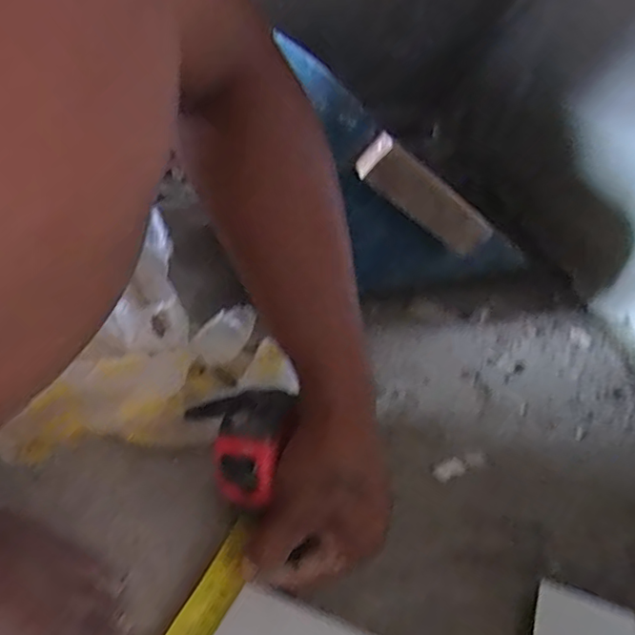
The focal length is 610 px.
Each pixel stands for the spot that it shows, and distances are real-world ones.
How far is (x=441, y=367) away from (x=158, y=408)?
0.874 feet

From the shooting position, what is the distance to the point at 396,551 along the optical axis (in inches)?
15.75

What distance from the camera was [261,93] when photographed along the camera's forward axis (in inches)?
10.98

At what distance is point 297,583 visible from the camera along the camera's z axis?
1.187ft

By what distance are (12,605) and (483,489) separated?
1.045 feet

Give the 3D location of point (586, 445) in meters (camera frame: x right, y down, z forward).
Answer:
(0.221, 0.105, 0.511)

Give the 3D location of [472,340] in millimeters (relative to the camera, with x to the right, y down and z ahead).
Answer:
(156, 23, 620)

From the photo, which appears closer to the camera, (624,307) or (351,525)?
(351,525)

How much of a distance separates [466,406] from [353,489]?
22.6cm

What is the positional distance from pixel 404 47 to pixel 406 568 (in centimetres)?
81.4

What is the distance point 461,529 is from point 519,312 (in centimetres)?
29.9

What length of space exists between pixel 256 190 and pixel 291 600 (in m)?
0.24

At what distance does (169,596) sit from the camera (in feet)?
1.19

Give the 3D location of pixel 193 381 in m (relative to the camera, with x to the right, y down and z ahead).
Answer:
(-0.105, 0.054, 0.510)

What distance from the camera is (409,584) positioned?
1.265ft

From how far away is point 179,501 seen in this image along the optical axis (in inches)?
16.41

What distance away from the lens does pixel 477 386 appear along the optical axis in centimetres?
56.2

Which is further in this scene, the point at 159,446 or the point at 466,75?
the point at 466,75

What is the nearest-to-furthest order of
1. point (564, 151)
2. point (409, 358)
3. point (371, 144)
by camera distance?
1. point (371, 144)
2. point (409, 358)
3. point (564, 151)

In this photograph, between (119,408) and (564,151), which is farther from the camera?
(564,151)

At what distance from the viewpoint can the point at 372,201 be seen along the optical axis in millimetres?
530

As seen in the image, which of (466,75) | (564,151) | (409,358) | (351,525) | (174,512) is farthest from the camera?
(466,75)

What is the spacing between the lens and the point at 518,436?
0.51m
